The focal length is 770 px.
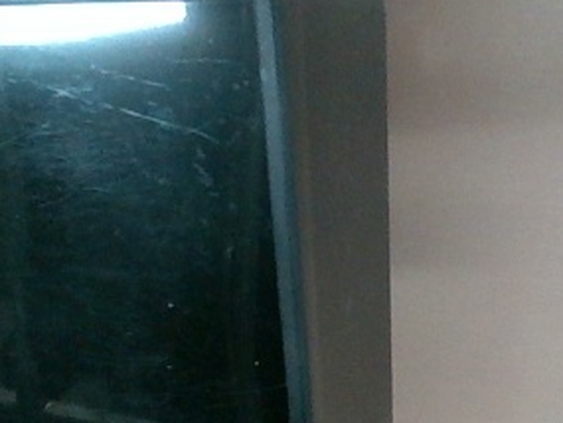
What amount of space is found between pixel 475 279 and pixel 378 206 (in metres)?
0.15

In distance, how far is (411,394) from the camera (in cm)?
36.3

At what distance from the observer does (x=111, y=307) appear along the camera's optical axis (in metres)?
0.27

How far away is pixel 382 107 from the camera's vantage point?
0.20 meters

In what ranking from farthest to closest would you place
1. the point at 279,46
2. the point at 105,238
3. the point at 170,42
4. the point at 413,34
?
the point at 413,34 → the point at 105,238 → the point at 170,42 → the point at 279,46

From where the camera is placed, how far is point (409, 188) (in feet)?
1.07

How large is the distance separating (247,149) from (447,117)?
110 mm

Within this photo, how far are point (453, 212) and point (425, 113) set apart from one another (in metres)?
0.04

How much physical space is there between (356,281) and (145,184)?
0.10 m

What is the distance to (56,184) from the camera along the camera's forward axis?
0.26m

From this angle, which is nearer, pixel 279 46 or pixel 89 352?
pixel 279 46

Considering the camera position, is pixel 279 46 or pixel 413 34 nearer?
pixel 279 46

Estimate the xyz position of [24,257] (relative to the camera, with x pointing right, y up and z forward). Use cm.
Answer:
(-8.8, -1.6, 27.4)

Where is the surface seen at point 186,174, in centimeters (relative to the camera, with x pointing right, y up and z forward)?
(-2.9, 1.1, 24.5)

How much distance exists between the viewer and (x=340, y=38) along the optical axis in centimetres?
15.5

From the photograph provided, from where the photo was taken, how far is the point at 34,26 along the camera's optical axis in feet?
0.81

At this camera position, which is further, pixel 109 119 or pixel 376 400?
pixel 109 119

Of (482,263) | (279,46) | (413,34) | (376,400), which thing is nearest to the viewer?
(279,46)

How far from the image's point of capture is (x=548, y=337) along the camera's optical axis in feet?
1.09

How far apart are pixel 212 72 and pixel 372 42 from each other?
0.203 ft

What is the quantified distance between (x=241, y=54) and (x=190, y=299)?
8.3 centimetres

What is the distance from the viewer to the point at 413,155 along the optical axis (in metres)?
0.32

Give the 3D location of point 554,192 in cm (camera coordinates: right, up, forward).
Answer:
(11.4, 0.8, 30.9)
